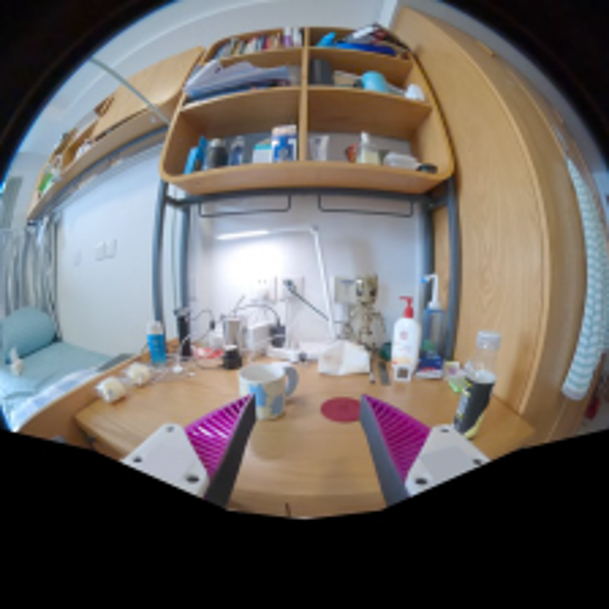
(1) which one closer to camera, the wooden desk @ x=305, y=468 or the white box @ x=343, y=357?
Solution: the wooden desk
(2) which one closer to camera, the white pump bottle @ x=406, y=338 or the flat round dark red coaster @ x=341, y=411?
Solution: the flat round dark red coaster
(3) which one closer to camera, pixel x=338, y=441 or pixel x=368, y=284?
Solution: pixel x=338, y=441
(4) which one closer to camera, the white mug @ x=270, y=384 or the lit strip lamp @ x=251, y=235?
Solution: the white mug
